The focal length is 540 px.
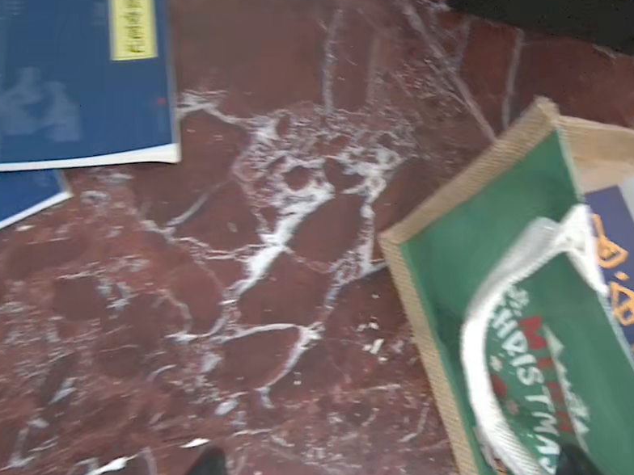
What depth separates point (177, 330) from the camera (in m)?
0.43

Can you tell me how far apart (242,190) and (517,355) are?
9.63 inches

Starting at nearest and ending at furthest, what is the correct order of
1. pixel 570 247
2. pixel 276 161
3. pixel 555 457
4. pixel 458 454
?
pixel 570 247 < pixel 555 457 < pixel 458 454 < pixel 276 161

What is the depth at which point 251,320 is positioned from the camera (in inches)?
17.17

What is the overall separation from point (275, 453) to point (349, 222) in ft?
0.56

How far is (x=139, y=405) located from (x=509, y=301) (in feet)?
0.86

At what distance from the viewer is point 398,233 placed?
0.45 meters

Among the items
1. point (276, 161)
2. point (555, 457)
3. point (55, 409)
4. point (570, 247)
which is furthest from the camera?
point (276, 161)

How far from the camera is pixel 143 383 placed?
41.6cm

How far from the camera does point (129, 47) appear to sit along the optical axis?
1.483 ft

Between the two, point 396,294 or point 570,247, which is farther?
point 396,294

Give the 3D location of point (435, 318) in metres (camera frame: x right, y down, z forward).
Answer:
(0.097, 0.058, 0.433)

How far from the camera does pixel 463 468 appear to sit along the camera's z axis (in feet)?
1.41

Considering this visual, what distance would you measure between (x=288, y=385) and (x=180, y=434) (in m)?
0.08

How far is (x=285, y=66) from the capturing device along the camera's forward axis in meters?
0.49

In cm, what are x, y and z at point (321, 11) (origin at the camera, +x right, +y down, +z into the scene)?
(0.6, -20.5, 50.6)

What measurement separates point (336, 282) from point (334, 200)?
6.5cm

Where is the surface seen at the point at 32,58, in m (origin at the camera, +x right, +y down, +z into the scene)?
(-0.215, -0.132, 0.438)

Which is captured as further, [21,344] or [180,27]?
[180,27]

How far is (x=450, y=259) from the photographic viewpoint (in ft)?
1.25

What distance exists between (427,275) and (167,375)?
201 mm

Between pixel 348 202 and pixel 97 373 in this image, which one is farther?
pixel 348 202

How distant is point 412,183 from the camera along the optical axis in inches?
18.89
